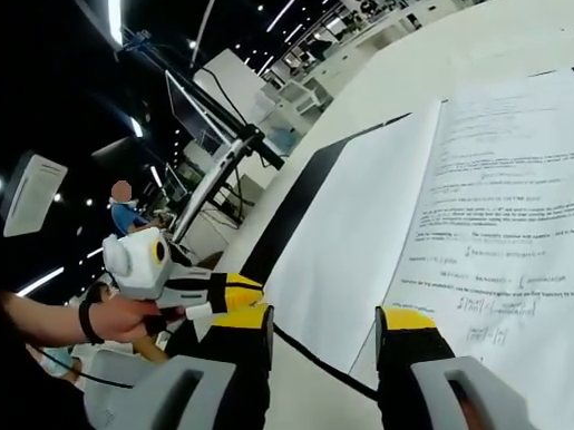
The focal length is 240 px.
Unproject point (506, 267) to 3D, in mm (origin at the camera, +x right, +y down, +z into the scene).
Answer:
(114, 30, 82)

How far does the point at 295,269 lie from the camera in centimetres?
26.0

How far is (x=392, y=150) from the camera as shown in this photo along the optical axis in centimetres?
24.8

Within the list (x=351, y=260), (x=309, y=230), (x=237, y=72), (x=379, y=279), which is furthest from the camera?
(x=237, y=72)

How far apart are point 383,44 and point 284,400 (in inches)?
129.85

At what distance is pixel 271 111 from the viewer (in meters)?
3.761

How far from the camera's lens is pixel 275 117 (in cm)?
382.4

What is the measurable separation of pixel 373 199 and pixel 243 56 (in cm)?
567.9

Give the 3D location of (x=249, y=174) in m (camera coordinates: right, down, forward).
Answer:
(-0.333, -0.349, 2.011)

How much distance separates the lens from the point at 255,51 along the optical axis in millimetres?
4452

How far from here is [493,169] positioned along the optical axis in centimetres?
11.9

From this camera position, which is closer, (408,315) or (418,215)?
(408,315)

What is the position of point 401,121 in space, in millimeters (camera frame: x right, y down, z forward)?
(152, -126, 272)

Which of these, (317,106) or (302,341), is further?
(317,106)

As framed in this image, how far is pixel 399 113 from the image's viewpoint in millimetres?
304

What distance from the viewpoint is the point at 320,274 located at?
0.217 meters

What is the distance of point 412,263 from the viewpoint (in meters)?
0.140

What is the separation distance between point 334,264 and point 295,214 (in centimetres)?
16.1

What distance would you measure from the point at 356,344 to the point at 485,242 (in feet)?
0.347

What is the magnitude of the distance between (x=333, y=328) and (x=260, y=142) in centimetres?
57.6

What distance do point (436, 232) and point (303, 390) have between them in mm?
158

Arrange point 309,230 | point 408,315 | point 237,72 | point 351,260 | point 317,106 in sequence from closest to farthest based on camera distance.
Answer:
point 408,315 → point 351,260 → point 309,230 → point 317,106 → point 237,72

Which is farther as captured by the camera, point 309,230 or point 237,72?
point 237,72
